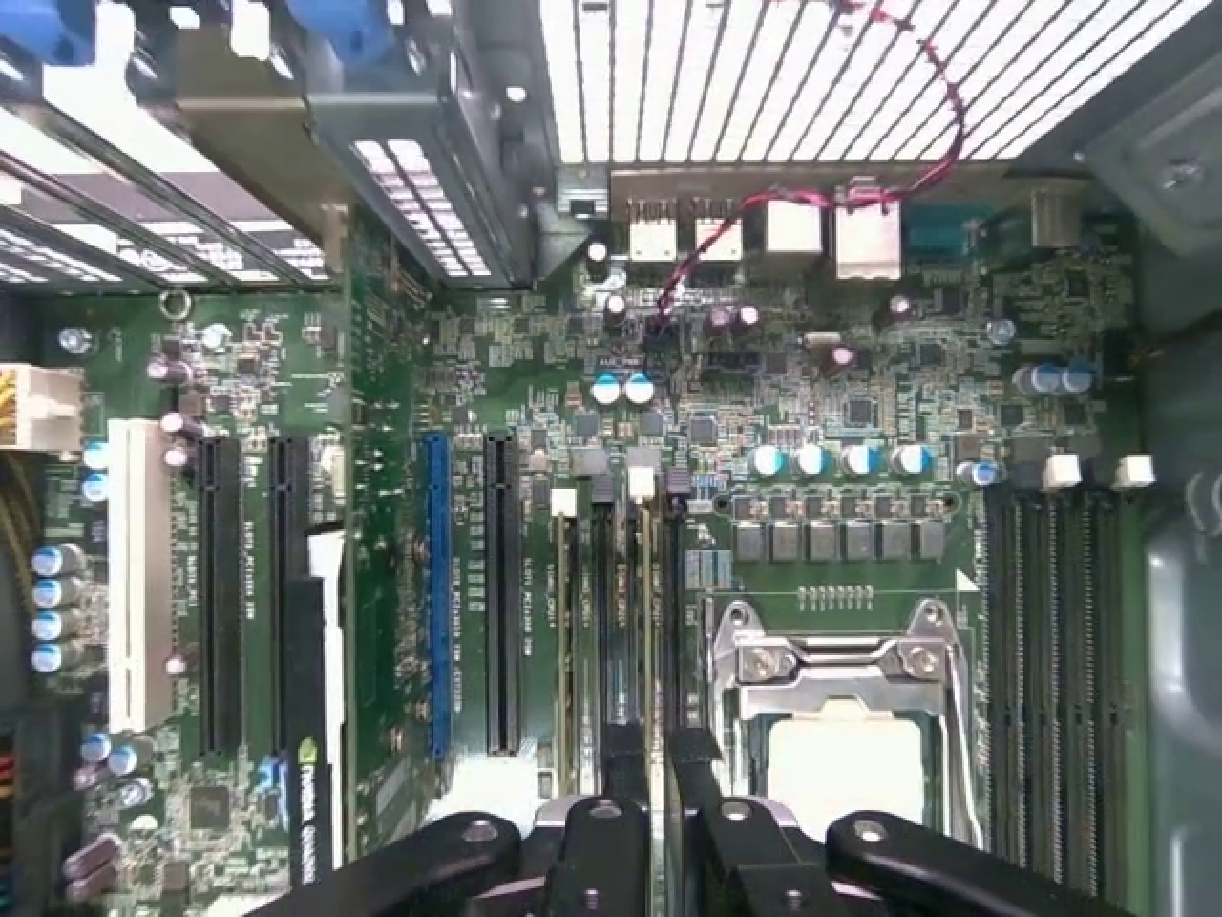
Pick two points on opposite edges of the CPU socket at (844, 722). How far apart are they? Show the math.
Actual size ≈ 7.2 cm
Edges: (713, 722), (967, 722)
Size in pixels = 967 - 713 = 254 px
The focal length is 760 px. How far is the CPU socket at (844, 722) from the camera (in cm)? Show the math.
Depth = focal length * actual size / size in pixels = 760 * 7.2 / 254 = 21.5 cm
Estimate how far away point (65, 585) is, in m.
0.21
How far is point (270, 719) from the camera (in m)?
0.22
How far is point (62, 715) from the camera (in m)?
0.21
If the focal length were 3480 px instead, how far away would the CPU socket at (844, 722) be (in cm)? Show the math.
Depth = focal length * actual size / size in pixels = 3480 * 7.2 / 254 = 98.6 cm
